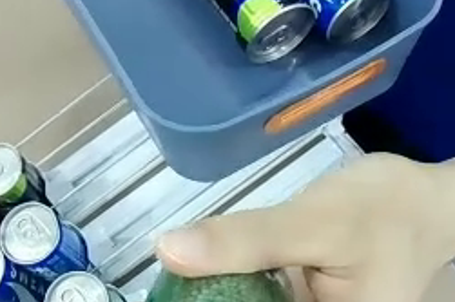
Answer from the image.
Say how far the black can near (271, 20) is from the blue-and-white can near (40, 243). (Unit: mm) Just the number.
252

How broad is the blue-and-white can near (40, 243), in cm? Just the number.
4.8

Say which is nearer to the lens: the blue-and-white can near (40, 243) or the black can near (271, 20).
black can

